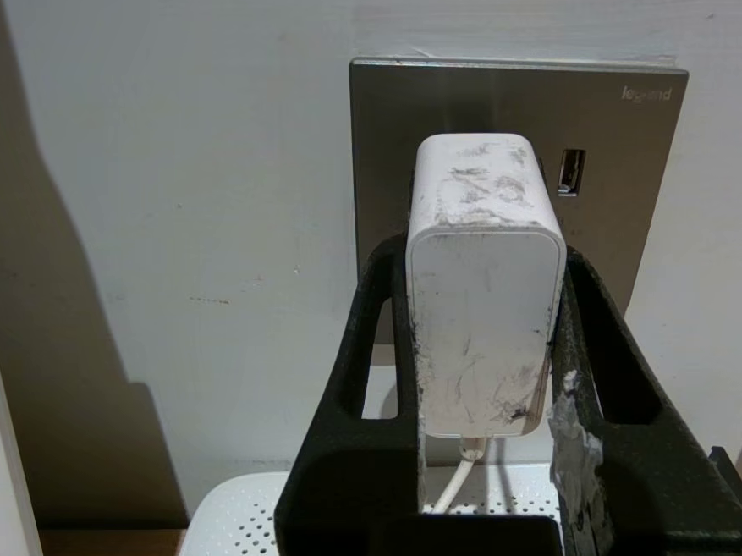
Test: the scuffed white cube-shaped adapter located at (x=485, y=306) width greater than 10 millimeters?
A. No
B. Yes
B
How far does the scuffed white cube-shaped adapter located at (x=485, y=306) extend at its longest?
A. 72 millimeters
B. 139 millimeters
A
Depth-wise, which is further back, the brushed grey metal wall socket located at (x=633, y=178) or the scuffed white cube-shaped adapter located at (x=485, y=306)?
A. the scuffed white cube-shaped adapter
B. the brushed grey metal wall socket
B
Measure the straight-line distance from the flat white router located at (x=243, y=517) to the brushed grey metal wall socket located at (x=633, y=178).
A. 174 millimeters
B. 280 millimeters
C. 108 millimeters
A
